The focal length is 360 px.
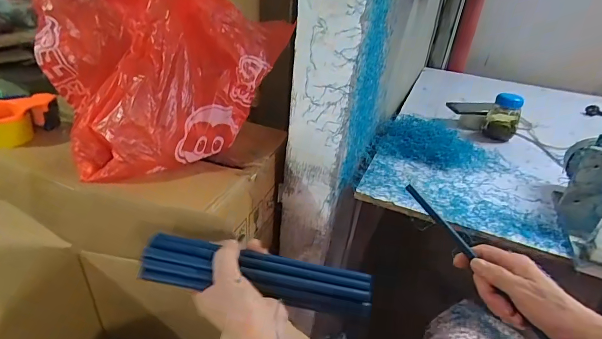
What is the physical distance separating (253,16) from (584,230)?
84.1cm

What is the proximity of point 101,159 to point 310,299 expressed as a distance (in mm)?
407

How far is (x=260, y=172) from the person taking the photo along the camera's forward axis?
0.649m

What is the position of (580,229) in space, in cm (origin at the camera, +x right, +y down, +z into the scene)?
(48.1, 10.3, 64.4)

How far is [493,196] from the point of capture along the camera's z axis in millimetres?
735

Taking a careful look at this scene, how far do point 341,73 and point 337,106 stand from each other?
2.30 inches

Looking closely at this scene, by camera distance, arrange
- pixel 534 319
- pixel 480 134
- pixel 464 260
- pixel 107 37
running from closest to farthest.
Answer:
pixel 534 319, pixel 464 260, pixel 107 37, pixel 480 134

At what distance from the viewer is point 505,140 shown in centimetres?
97.5

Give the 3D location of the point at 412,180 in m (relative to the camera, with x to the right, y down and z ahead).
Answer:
(0.230, 0.022, 0.760)

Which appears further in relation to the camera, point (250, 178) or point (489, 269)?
point (250, 178)

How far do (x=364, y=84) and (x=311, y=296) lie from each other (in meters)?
0.412

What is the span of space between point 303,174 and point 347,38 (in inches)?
10.52

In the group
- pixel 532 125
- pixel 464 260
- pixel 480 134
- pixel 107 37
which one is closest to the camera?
pixel 464 260

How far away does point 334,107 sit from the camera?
24.45 inches

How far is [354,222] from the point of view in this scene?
0.978 meters

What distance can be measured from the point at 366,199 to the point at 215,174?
0.292m

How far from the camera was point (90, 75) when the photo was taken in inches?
23.74

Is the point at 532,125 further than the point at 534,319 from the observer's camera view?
Yes

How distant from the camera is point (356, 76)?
60.4 centimetres

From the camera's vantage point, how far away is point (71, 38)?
574 millimetres

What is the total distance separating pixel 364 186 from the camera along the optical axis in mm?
717

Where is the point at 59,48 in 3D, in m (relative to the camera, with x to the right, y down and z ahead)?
(-0.397, -0.198, 0.570)

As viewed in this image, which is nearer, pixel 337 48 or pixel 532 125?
pixel 337 48
